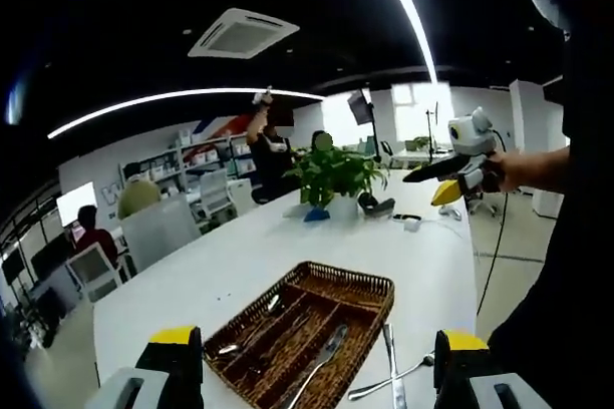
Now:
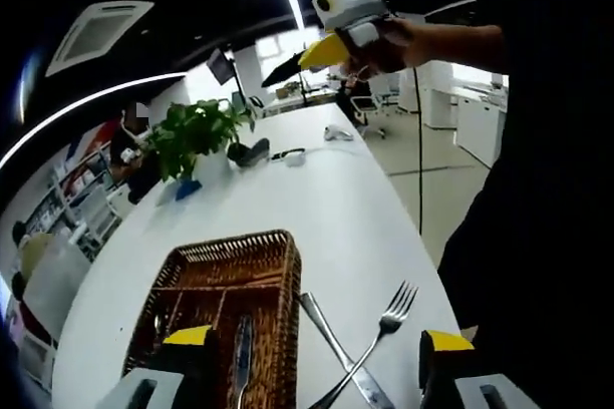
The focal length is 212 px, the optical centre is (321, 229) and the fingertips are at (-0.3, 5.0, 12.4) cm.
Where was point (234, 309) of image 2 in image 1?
[336, 316]
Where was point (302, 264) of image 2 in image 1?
[393, 306]
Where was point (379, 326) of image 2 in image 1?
[423, 358]
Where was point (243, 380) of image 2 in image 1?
[324, 359]
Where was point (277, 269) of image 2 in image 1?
[376, 303]
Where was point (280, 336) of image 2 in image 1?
[364, 342]
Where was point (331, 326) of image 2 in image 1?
[395, 348]
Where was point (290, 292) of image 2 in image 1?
[380, 319]
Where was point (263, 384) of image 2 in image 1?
[337, 365]
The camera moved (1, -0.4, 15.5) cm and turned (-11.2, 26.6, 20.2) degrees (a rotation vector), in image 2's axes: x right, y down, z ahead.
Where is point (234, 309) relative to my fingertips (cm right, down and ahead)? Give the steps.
Match in image 1: (336, 316)
Lens distortion: too large to triangulate
Estimated depth ≈ 25.4 cm
Right of the camera ≈ -11.7 cm
Down from the camera ≈ 10.7 cm
Offset = (right, down, depth) - fingertips = (-11.7, 10.7, 25.4) - (-0.3, 5.0, 12.4) = (-11.4, 5.7, 13.0) cm
Between the fingers? no
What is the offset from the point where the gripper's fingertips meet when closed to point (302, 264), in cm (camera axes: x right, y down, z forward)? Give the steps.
Match in image 1: (393, 306)
Lens distortion: too large to triangulate
Estimated depth ≈ 32.5 cm
Right of the camera = (x - centre x) · depth / focal length = (302 - 321) · 32.5 / 212 = -2.9 cm
Down from the camera = (y - centre y) · depth / focal length = (264 - 229) · 32.5 / 212 = 5.4 cm
Offset = (right, down, depth) - fingertips = (-2.9, 5.4, 32.5) - (-0.3, 5.0, 12.4) = (-2.6, 0.4, 20.1) cm
Between the fingers? no
